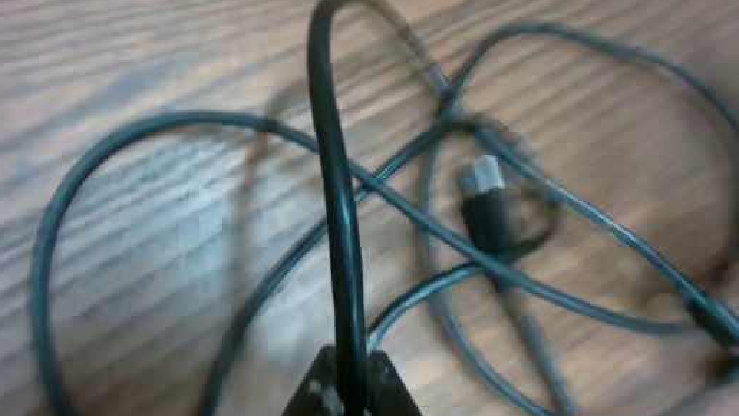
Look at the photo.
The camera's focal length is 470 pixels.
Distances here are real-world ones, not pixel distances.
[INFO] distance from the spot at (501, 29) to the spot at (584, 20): 2 inches.
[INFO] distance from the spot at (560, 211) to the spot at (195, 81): 6 inches.
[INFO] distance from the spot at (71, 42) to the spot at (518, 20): 7 inches.
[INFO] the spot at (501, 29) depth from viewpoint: 8 inches.
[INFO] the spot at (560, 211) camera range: 8 inches.
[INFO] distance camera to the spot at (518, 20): 8 inches.
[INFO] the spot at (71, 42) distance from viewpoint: 5 inches.
